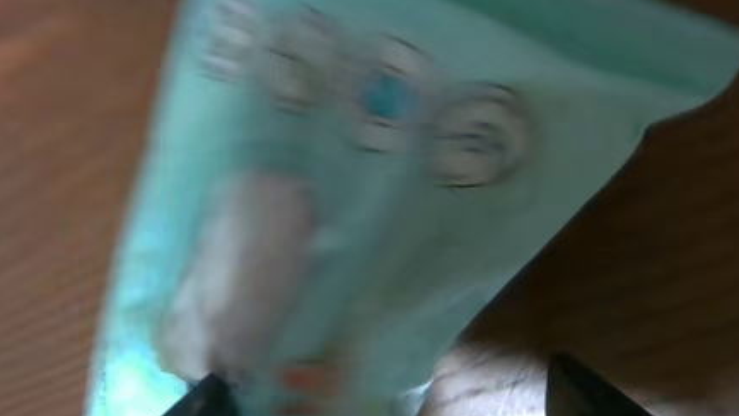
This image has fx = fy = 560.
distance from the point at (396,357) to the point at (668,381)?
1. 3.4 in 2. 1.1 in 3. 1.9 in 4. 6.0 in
3. 1.9 in

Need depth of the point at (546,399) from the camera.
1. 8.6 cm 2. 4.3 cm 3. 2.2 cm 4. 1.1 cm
1. 8.6 cm

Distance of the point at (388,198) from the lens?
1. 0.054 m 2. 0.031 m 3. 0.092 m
3. 0.092 m

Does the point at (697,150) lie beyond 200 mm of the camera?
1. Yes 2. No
2. No

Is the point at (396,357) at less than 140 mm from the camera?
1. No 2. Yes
2. Yes

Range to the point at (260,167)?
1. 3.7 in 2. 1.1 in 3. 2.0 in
1. 3.7 in

